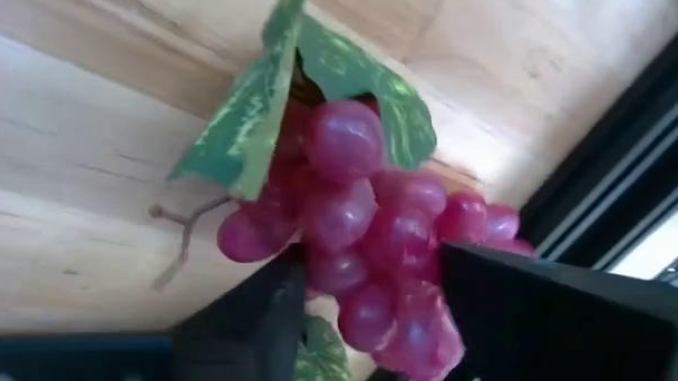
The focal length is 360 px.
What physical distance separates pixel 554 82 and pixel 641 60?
1.79 inches

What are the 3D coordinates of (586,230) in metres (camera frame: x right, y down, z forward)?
(0.127, 0.020, 0.184)

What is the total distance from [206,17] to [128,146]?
4.4cm

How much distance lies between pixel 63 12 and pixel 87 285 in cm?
9.1

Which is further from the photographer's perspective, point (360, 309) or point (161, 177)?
point (161, 177)

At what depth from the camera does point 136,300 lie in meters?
0.140

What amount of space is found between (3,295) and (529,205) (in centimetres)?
21.9

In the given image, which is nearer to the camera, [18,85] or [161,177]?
[18,85]

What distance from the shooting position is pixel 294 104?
0.326ft

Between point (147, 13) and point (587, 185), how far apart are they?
18.9 cm

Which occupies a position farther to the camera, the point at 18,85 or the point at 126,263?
the point at 126,263

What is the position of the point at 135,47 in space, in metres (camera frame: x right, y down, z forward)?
(-0.054, -0.038, 0.095)

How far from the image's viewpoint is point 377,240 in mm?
95

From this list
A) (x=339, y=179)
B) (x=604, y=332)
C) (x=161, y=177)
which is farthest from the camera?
(x=161, y=177)

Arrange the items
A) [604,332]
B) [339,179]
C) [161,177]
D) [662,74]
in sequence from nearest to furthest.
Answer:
[604,332]
[339,179]
[161,177]
[662,74]

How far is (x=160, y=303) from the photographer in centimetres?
14.5

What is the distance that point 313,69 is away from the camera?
0.301 ft

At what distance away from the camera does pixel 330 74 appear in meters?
0.093

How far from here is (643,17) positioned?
0.142 metres

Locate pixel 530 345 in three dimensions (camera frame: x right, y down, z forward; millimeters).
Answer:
(33, 27, 62)

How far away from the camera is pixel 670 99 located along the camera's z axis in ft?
0.500

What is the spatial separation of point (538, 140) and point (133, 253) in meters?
0.172

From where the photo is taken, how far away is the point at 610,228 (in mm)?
187
